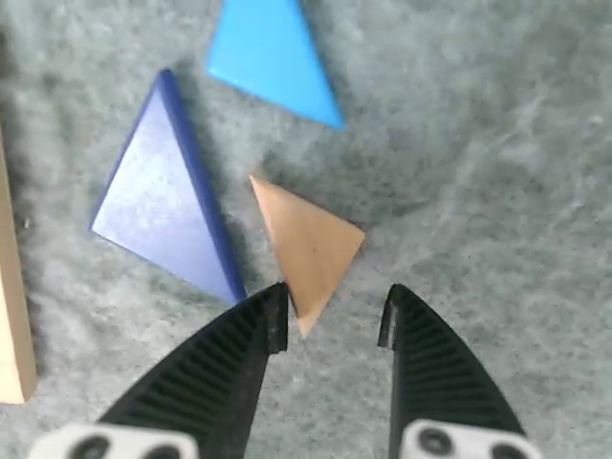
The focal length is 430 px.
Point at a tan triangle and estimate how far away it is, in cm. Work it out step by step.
Pixel: (309, 244)
Opposite edges: (275, 256), (358, 227)
Size in the image = sqrt((358 - 275)^2 + (256 - 227)^2) = 88 px
Actual size ≈ 2.5 cm
Distance = focal length * actual size / size in the image = 430 * 2.5 / 88 = 12.2 cm
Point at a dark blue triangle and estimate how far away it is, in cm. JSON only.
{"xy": [167, 201], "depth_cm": 11.5}
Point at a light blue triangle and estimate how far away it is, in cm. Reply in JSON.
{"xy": [270, 55], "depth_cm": 9.8}
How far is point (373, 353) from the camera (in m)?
0.144
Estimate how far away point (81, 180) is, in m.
0.120
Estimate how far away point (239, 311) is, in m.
0.111
